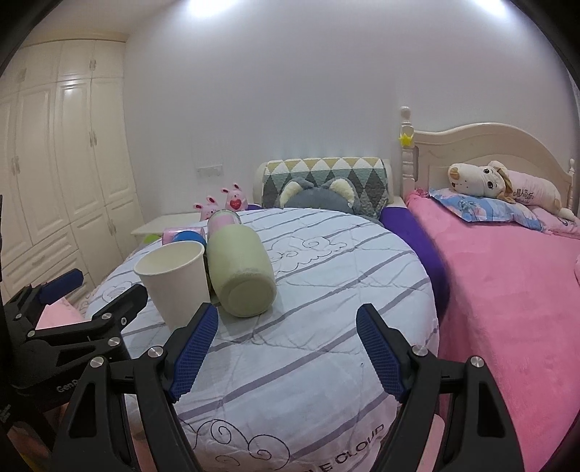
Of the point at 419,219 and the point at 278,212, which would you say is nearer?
the point at 278,212

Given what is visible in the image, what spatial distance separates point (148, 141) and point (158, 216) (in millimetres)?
697

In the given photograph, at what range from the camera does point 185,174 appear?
1524 mm

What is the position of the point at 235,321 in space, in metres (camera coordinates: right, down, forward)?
(-0.053, 0.076, 0.223)

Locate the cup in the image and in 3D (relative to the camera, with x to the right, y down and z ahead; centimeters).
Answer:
(176,280), at (-9.0, 2.5, 16.7)

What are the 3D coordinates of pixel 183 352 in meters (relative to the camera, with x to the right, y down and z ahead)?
(-0.039, 0.040, 0.073)

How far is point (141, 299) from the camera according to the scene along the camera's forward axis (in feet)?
0.433

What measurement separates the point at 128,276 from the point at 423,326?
0.446 m

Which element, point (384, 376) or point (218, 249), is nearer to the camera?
point (384, 376)

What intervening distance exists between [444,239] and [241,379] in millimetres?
764

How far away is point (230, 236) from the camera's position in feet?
0.850

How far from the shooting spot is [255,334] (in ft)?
0.668

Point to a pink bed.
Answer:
[508, 291]

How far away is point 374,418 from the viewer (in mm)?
125

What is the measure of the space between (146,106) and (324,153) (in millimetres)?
1521

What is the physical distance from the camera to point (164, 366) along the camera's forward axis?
6.6cm

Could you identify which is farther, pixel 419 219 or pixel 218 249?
pixel 419 219

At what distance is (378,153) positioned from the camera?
3.598 feet

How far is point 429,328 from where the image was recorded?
7.78 inches
